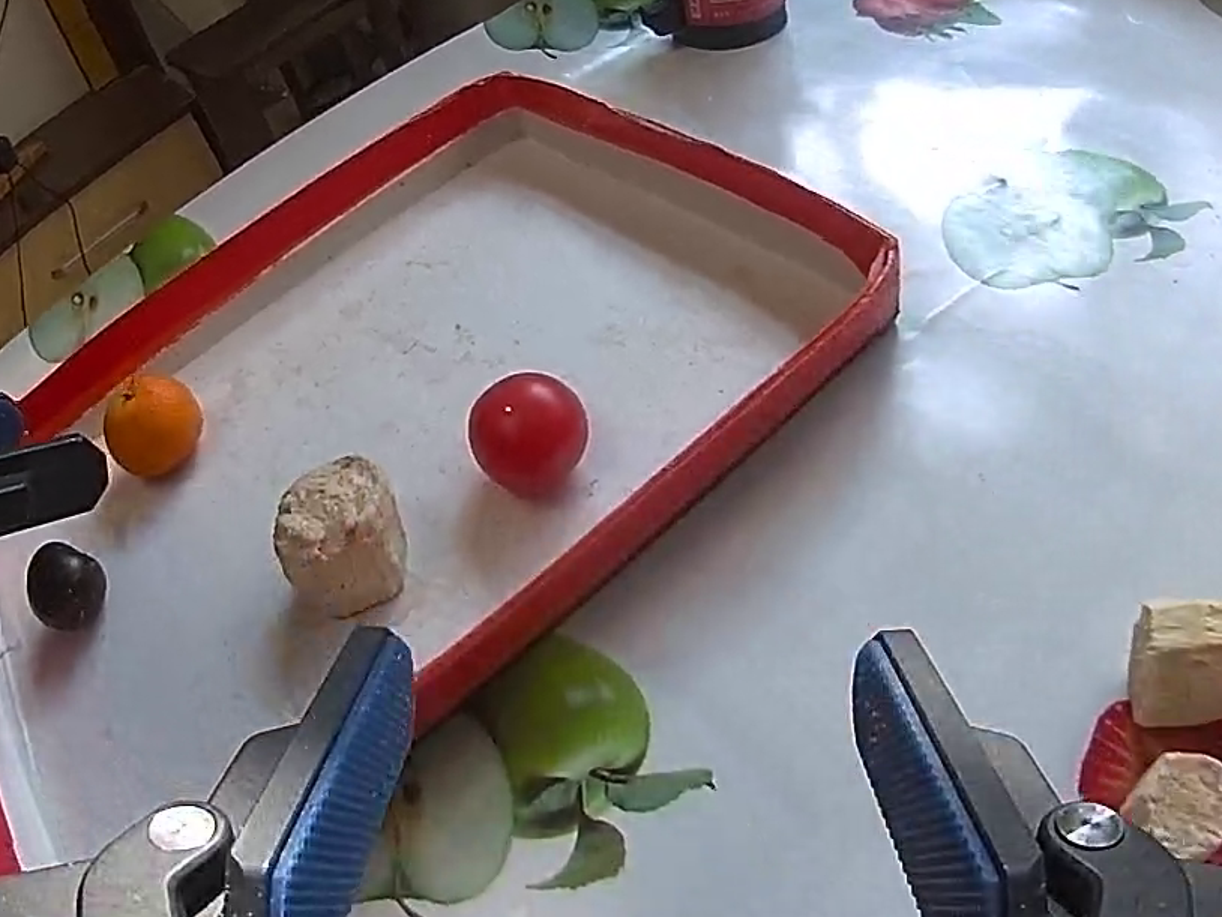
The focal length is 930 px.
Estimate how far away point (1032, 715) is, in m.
0.19
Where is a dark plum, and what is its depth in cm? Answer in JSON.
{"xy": [65, 584], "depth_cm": 23.9}
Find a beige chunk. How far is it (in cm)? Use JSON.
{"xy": [343, 535], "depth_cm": 22.4}
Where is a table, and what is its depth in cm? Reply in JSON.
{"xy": [1131, 336], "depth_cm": 25.0}
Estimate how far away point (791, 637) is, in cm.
21.4
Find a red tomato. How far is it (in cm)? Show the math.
Location: (526, 434)
Edge pixels: (472, 403), (581, 461)
Size in pixels = sqrt((581 - 472)^2 + (461 - 403)^2) = 123 px
Actual size ≈ 3.3 cm
Distance from the camera = focal length * actual size / size in pixels = 930 * 3.3 / 123 = 25.0 cm
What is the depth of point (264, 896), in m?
0.07
